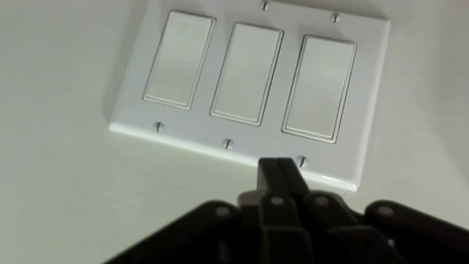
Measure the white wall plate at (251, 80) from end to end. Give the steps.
True size: about 16.2 cm
Edges: (130, 58), (374, 106)
Apparent size = sqrt((374 - 130)^2 + (106 - 58)^2) = 249 px
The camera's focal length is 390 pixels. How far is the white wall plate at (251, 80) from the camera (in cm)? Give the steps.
Distance from the camera = focal length * true size / apparent size = 390 * 16.2 / 249 = 25.4 cm
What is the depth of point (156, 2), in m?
0.27
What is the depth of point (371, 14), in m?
0.26
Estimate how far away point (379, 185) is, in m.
0.24
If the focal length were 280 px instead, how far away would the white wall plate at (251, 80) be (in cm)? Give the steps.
Distance from the camera = focal length * true size / apparent size = 280 * 16.2 / 249 = 18.2 cm
